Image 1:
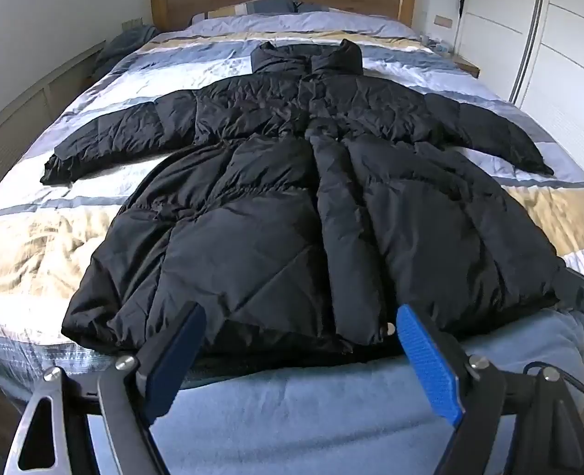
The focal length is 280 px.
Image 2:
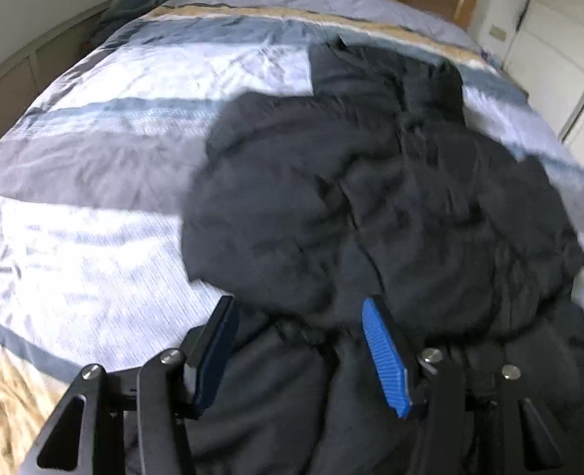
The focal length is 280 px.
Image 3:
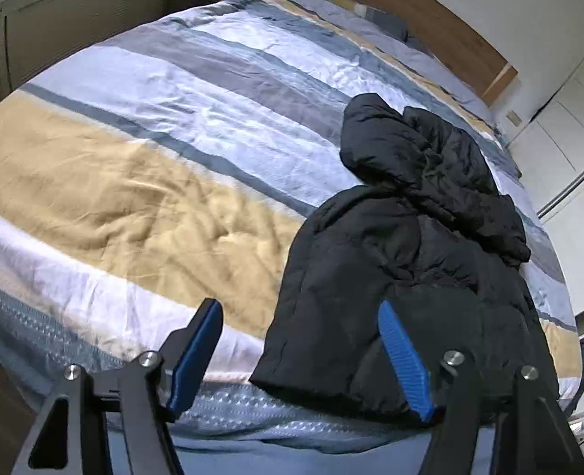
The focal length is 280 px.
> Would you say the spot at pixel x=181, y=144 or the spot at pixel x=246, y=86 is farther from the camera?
spot at pixel x=246, y=86
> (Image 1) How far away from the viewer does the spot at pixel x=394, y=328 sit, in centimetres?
20.6
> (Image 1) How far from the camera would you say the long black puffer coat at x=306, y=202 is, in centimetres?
27.5
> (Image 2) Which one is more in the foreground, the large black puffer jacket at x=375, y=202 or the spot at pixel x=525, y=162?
large black puffer jacket at x=375, y=202
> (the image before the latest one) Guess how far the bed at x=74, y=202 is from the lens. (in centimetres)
27.9
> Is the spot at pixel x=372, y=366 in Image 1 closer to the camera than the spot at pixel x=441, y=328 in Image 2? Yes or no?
no
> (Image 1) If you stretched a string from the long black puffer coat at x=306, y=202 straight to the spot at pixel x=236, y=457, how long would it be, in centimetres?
25.0
